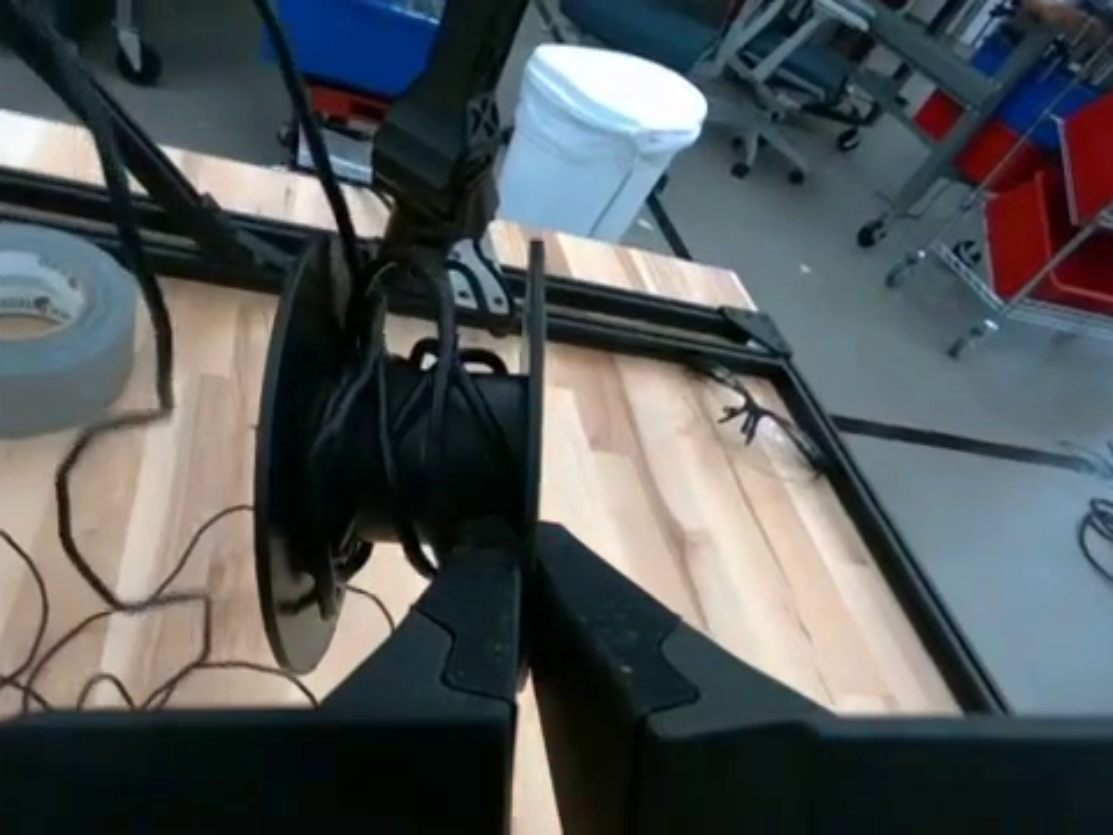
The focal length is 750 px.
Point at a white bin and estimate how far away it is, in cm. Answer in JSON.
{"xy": [610, 114], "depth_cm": 160.5}
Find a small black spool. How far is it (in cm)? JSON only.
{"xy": [332, 509], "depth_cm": 12.1}
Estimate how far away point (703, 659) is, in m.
0.066
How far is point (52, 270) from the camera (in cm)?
46.1
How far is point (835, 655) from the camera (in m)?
0.499
